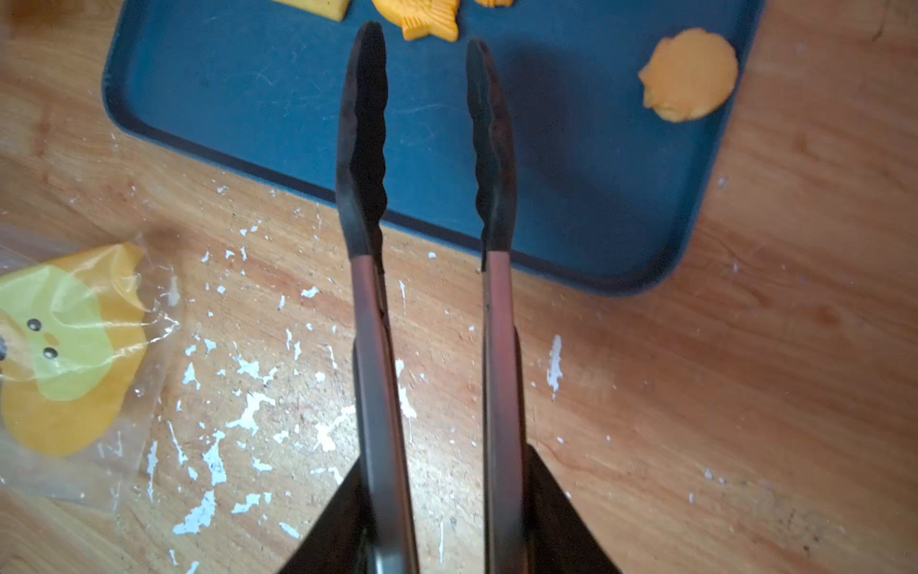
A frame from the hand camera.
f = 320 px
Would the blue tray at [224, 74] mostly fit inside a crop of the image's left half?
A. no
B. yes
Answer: B
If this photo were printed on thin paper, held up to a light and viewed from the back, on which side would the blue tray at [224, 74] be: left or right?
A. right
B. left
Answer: A
